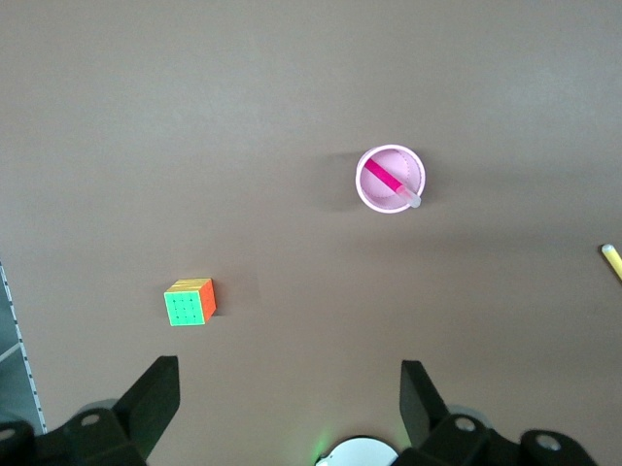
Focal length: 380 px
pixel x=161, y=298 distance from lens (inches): 26.6
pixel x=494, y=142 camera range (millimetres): 566
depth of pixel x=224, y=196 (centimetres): 62.0
